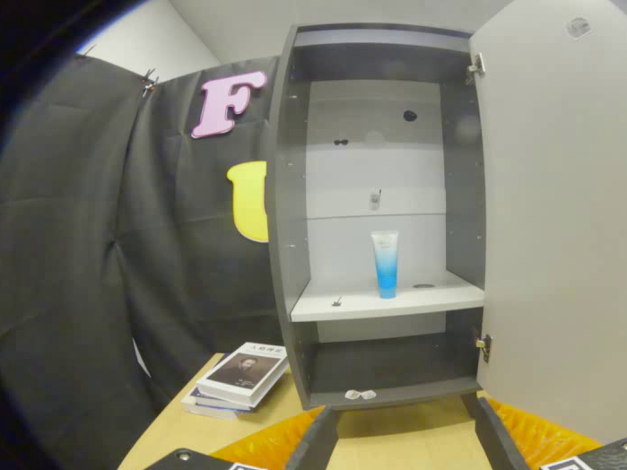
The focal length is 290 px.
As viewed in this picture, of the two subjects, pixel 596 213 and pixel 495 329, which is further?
pixel 495 329

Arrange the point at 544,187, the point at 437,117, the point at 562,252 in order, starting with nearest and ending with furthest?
the point at 562,252, the point at 544,187, the point at 437,117

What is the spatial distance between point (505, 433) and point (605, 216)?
259 millimetres

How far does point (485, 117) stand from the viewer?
40.4 cm

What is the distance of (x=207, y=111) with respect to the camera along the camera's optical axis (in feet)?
3.37

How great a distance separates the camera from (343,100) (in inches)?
29.62

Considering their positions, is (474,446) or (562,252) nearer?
(562,252)

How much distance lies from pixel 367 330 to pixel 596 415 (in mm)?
640

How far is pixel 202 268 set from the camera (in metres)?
1.01

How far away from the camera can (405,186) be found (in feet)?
2.41

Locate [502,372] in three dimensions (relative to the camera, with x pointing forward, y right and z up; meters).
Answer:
(0.349, 0.304, -0.263)

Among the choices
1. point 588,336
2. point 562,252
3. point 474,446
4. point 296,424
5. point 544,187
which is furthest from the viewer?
point 474,446

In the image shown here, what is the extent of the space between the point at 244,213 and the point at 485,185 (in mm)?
781

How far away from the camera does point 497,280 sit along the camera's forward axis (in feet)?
1.29

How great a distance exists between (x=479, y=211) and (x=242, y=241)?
76.2 cm

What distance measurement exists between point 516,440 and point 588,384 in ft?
0.81

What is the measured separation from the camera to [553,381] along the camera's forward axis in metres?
0.22

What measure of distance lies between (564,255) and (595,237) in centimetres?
5.5

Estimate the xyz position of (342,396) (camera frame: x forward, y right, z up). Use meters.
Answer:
(0.489, 0.036, -0.363)

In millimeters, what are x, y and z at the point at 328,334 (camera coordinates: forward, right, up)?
(765, 32, -314)

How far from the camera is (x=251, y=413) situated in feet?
2.04

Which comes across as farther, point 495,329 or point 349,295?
point 349,295

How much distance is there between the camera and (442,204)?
72.2 centimetres
